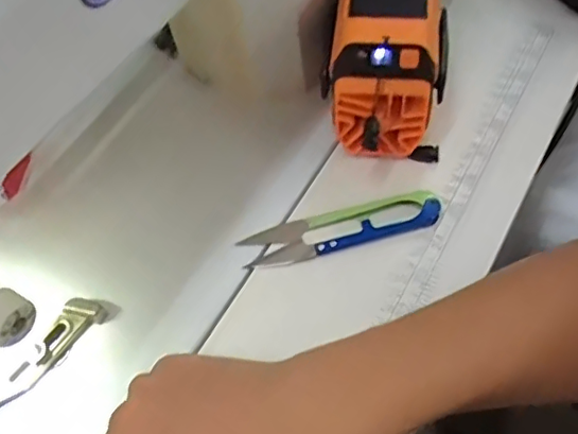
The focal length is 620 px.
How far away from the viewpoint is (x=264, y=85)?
1.369 feet

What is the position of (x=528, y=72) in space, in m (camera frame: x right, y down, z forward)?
(0.169, -0.101, 0.438)

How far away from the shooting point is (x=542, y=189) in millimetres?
479

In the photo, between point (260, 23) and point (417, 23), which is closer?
point (417, 23)

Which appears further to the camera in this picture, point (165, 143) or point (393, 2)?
point (165, 143)

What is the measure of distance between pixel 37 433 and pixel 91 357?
4.6cm

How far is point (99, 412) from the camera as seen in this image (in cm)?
32.3

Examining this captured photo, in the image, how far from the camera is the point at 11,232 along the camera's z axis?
38.4 centimetres

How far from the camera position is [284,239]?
37.3 centimetres

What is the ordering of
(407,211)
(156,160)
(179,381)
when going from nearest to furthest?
(179,381)
(407,211)
(156,160)

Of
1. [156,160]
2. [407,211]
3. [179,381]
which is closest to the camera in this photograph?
[179,381]

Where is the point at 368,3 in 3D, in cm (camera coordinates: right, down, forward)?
(4.7, -12.5, 37.1)

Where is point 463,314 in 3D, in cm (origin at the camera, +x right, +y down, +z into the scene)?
(8.2, 4.6, 28.7)

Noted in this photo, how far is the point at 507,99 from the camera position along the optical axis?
16.69 inches

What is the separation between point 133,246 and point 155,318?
56 mm

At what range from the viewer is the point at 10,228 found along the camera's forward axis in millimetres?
386

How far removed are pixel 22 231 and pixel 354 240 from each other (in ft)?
0.662

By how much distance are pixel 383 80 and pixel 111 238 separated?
7.46 inches

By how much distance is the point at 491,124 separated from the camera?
41.1cm

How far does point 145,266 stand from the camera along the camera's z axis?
15.04 inches

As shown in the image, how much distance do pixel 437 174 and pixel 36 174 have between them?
0.844 ft

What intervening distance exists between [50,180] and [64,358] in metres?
0.122

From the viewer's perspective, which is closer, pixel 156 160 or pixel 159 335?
pixel 159 335
